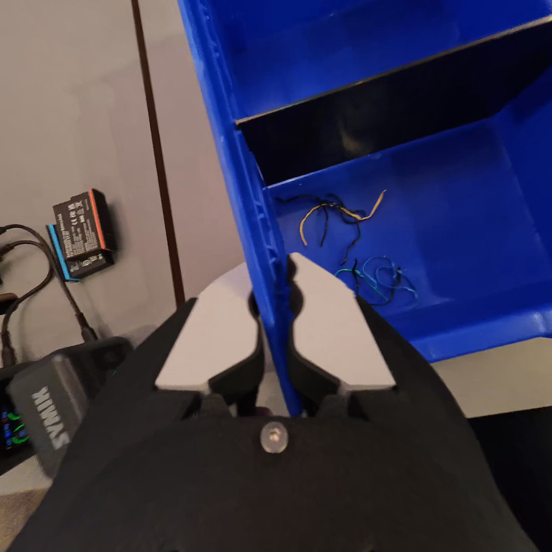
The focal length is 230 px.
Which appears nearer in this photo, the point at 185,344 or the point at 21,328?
the point at 185,344

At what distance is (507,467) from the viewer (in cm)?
22.6

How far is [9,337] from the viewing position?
0.685 feet

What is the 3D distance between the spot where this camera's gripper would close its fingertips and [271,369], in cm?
9.7

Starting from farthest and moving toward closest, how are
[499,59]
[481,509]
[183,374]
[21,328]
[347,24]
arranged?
[21,328] > [347,24] > [499,59] > [183,374] > [481,509]

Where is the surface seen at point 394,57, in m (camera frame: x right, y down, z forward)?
(0.098, -0.180, 0.192)

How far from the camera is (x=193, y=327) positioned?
3.15 inches

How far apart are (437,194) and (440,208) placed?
1.2 cm

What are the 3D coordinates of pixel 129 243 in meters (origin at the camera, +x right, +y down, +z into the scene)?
(-0.137, -0.030, 0.215)

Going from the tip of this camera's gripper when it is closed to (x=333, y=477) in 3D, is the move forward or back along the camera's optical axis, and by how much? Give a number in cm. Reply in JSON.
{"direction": "back", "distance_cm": 9.9}

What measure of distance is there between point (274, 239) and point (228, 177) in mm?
51

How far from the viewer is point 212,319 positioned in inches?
3.27

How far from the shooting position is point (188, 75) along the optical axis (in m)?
0.214

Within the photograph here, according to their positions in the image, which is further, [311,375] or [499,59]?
[499,59]

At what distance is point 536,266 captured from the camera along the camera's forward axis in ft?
0.559

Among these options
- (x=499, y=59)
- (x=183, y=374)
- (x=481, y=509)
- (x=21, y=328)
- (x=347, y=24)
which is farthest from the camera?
(x=21, y=328)

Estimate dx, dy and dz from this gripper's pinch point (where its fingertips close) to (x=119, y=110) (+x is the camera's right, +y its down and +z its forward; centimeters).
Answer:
(-15.3, -15.0, 8.3)

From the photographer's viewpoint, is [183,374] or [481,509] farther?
[183,374]

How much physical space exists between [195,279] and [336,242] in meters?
0.121

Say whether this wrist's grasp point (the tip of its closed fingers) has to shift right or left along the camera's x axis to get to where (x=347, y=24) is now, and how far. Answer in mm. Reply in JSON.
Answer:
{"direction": "right", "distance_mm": 61}

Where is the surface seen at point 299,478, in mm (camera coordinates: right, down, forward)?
(4, 38, 43)

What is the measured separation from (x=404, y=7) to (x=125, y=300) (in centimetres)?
34.8

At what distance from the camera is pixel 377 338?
0.249 ft

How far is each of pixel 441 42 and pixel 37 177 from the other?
0.383 meters

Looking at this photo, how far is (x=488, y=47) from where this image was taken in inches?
4.42

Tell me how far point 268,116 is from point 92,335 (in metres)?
0.218

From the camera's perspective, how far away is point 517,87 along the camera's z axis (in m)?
0.149
